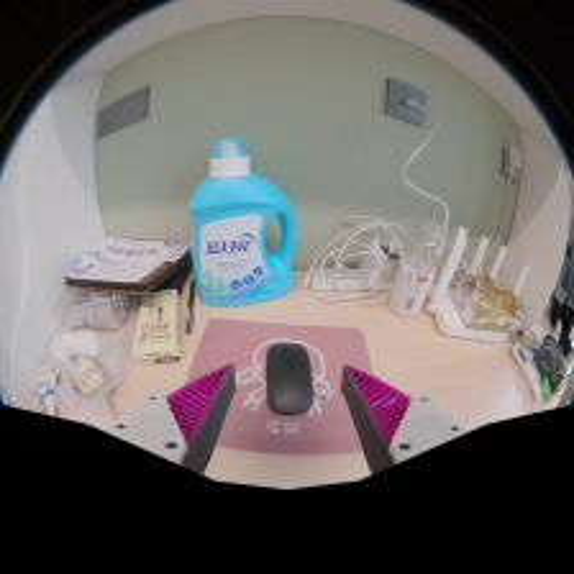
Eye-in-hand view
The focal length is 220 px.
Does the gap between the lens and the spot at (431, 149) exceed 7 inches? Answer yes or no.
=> Yes.
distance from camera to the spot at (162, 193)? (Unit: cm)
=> Approx. 39.4 centimetres.
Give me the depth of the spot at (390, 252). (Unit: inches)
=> Approx. 16.4 inches.
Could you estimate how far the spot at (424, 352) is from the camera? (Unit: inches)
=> Approx. 12.7 inches.
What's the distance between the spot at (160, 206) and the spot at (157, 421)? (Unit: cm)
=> Approx. 46.6 centimetres.
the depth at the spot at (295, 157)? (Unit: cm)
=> Approx. 35.7 centimetres.
